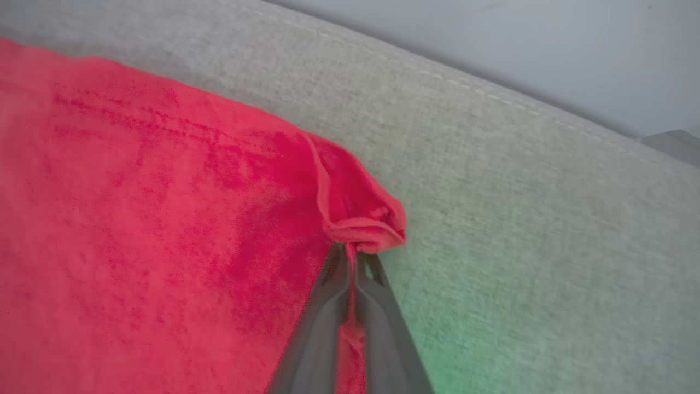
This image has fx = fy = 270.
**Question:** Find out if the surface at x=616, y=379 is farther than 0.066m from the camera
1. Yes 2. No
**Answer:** 1

